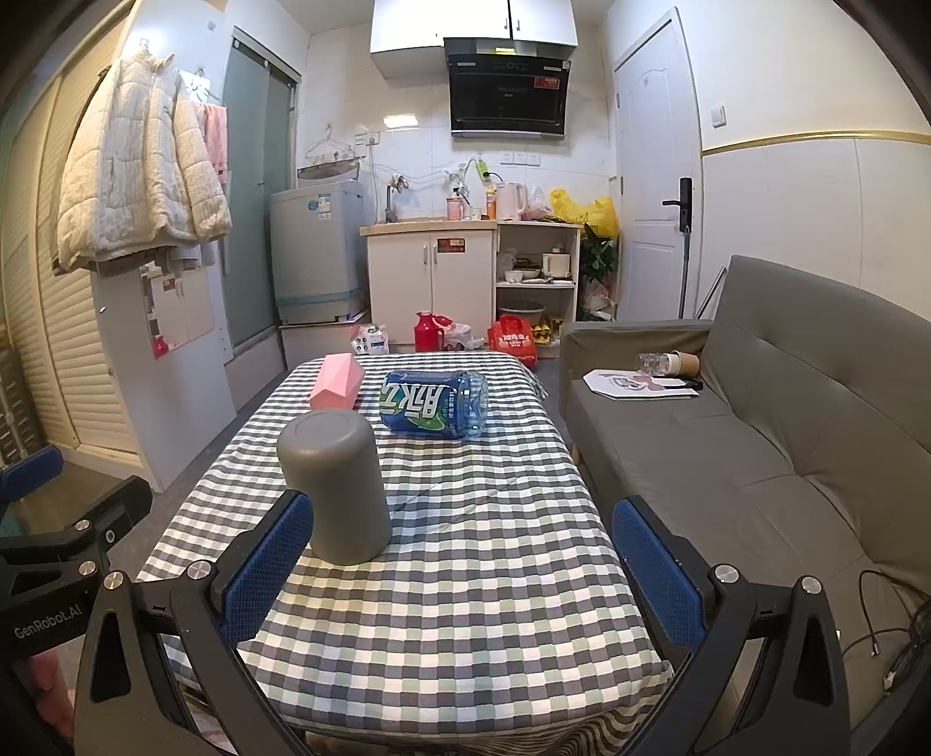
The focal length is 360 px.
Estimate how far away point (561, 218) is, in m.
2.001
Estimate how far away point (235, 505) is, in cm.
28.1
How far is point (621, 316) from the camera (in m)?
2.104
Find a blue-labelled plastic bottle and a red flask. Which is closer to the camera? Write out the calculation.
Blue-labelled plastic bottle: pixel (422, 402), depth ≈ 37.4 cm
Red flask: pixel (428, 334), depth ≈ 168.2 cm
Depths: 37.4 < 168.2
Closer: blue-labelled plastic bottle
